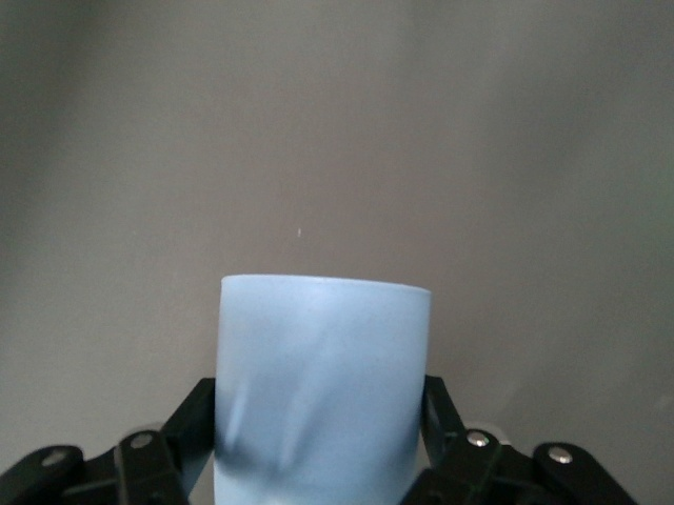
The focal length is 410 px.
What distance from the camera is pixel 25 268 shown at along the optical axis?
20.49 inches

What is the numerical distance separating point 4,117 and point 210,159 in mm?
247

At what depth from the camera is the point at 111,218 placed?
1.642 ft

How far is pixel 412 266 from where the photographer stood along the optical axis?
50.1 cm

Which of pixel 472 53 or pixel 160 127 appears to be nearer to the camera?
pixel 472 53

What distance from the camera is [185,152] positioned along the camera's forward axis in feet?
1.57

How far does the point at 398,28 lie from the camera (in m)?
0.44

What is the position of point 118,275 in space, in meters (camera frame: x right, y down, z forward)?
(-0.283, 0.027, 0.518)

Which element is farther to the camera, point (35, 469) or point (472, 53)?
point (472, 53)

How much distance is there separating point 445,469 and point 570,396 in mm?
539

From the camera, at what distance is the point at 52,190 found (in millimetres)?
495

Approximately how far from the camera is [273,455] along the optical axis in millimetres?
113

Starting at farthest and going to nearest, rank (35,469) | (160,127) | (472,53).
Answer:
(160,127) → (472,53) → (35,469)

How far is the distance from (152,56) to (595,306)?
605 millimetres

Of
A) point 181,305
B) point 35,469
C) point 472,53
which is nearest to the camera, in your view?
point 35,469

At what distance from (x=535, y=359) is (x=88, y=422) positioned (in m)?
0.62

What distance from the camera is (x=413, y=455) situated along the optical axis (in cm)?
13.1

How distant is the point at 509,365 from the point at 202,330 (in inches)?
15.81

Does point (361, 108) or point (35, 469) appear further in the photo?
point (361, 108)

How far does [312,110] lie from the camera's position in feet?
1.51

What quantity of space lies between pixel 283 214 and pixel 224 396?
1.248 feet

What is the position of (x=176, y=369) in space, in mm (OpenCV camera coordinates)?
(-221, 156, 547)

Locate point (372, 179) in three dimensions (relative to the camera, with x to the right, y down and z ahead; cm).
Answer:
(3.8, -8.8, 47.7)
